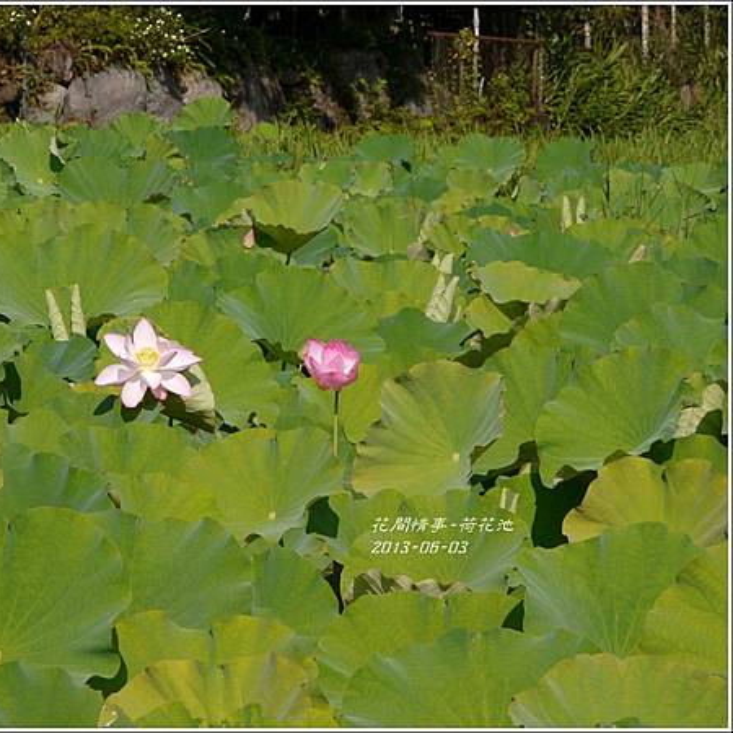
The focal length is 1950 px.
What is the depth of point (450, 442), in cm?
436.3
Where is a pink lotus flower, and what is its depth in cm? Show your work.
Pixel: (147, 365)
Edges: (101, 370), (199, 362)
Size in pixels = sqrt((199 - 101)**2 + (370 - 362)**2) = 98 px
Physical size ~ 22.7 cm
Distance from the camera = focal length * physical size / size in pixels = 1950 * 22.7 / 98 = 451.7 cm
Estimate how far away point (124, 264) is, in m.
5.435
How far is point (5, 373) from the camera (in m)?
4.801
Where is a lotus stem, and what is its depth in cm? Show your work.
Pixel: (336, 425)
Edges: (334, 456), (337, 390)
Size in pixels = sqrt((337 - 334)**2 + (456 - 390)**2) = 66 px
Physical size ~ 15.3 cm
Distance from the camera = focal length * physical size / size in pixels = 1950 * 15.3 / 66 = 452.0 cm
